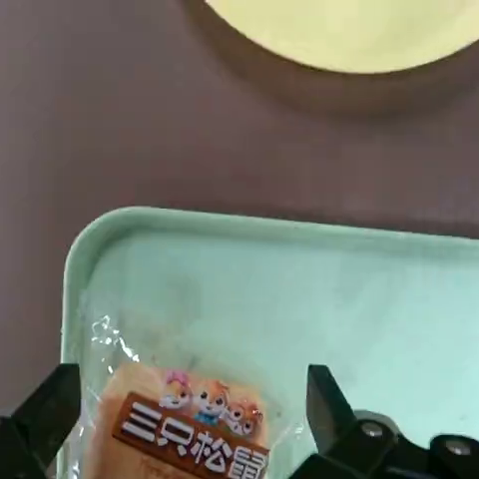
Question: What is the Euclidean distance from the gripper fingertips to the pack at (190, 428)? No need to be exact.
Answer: 0.02 metres

